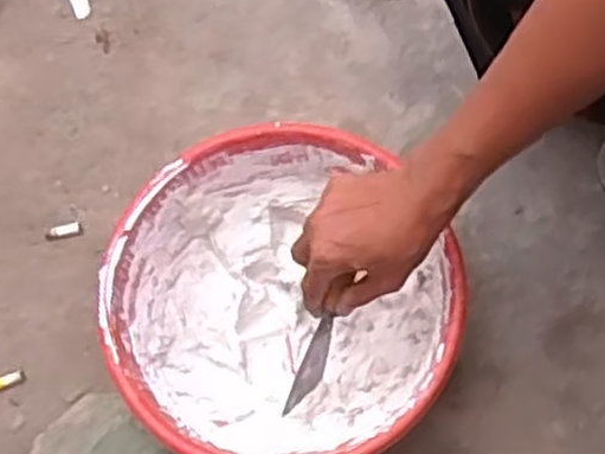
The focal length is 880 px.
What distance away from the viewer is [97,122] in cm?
82.5

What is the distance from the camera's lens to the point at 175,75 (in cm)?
83.6

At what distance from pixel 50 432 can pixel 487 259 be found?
372 millimetres

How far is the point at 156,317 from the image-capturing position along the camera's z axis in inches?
28.07

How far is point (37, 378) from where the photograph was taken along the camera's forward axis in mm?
746

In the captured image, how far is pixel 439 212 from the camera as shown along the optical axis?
555mm

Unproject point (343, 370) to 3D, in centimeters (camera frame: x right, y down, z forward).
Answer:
(3.6, 11.5, 70.0)

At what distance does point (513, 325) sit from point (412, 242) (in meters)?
0.188

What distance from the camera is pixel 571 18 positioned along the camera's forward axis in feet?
1.470

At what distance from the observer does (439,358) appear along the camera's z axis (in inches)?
24.31

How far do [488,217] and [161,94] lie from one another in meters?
0.318

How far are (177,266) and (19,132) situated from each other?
8.29 inches

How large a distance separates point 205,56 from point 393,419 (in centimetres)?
39.0

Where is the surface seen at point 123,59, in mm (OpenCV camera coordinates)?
(-157, -150, 845)

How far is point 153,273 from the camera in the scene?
71.2 cm

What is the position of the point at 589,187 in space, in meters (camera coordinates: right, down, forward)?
(0.249, -0.034, 0.736)

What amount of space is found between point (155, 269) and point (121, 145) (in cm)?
15.4

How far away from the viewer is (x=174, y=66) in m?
0.836
